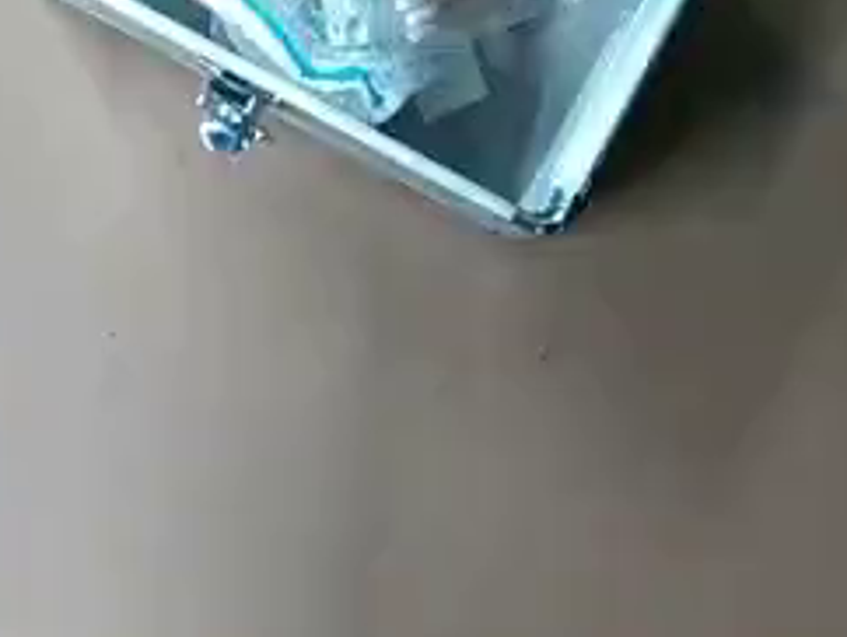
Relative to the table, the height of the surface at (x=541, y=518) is 0mm.
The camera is 604mm above the table.
